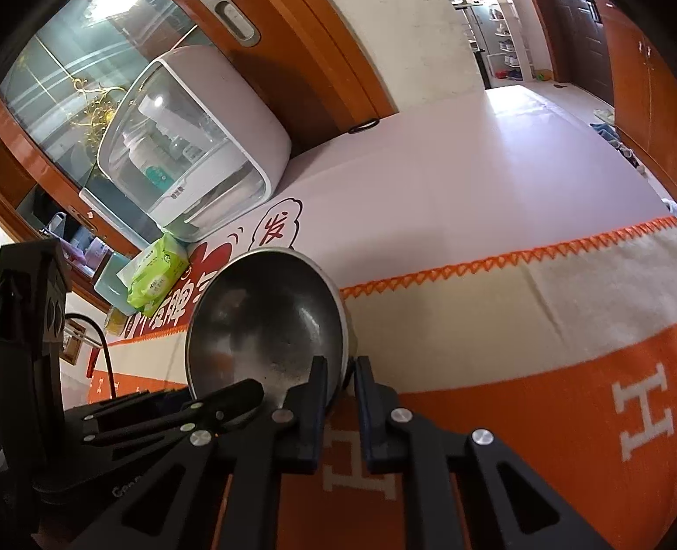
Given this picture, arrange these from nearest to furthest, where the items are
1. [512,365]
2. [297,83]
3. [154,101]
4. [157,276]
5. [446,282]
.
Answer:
[512,365] < [446,282] < [154,101] < [297,83] < [157,276]

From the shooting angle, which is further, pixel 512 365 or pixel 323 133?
pixel 323 133

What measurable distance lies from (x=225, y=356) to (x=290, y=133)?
15.46 inches

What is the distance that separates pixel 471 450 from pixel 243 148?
1.172ft

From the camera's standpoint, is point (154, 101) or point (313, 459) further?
point (154, 101)

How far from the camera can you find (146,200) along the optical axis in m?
0.371

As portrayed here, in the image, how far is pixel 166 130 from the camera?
0.964 feet

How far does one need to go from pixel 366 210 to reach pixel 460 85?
0.297 meters

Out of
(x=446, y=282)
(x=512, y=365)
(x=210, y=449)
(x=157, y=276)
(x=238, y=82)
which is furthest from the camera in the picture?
(x=157, y=276)

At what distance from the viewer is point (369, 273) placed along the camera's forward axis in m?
0.199

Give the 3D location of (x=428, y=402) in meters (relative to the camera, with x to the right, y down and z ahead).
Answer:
(0.049, 0.067, 0.125)

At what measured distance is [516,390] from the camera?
0.104 m

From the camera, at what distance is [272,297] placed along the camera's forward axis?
0.170 m

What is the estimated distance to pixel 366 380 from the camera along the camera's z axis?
9.7cm

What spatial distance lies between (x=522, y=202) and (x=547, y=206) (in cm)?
2.2

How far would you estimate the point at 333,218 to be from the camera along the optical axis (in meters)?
0.265

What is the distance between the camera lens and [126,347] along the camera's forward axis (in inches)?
15.98

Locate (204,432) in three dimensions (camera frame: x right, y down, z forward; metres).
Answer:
(-0.042, 0.048, 0.065)

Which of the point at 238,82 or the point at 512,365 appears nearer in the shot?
the point at 512,365

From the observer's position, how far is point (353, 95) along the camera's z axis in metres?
0.349

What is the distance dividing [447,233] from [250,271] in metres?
0.139

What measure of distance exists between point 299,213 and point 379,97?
236mm

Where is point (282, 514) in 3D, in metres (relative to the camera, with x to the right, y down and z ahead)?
(-0.037, 0.153, 0.117)
